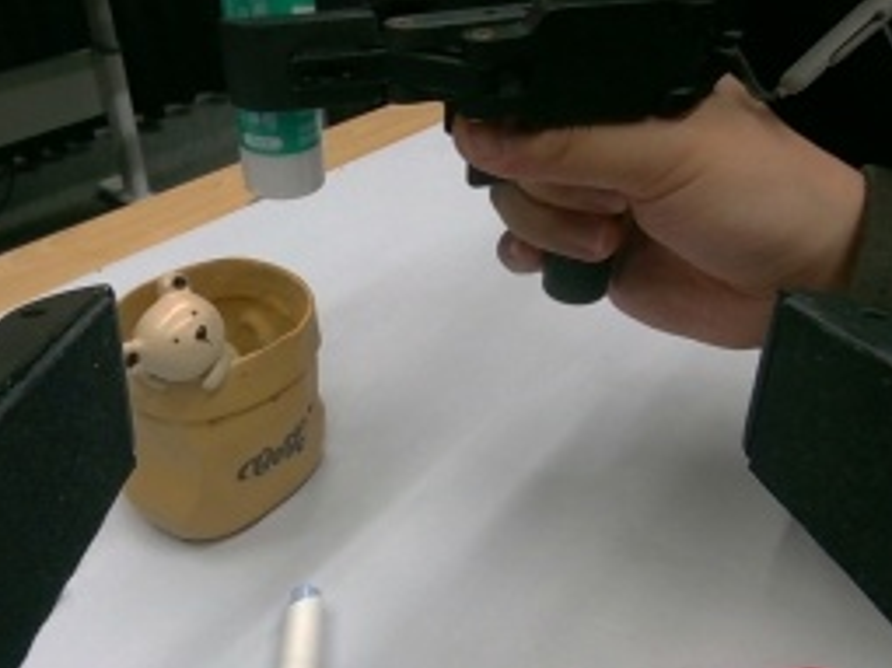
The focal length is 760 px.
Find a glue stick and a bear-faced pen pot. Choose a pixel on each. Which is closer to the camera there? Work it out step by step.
Glue stick: pixel (285, 131), depth ≈ 21.4 cm
Bear-faced pen pot: pixel (229, 424), depth ≈ 25.7 cm
Comparison: 21.4 < 25.7
Answer: glue stick
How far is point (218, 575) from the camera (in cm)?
27.7
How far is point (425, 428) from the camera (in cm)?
33.7
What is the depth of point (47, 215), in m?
1.982
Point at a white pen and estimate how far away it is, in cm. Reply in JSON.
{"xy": [299, 662], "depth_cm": 24.1}
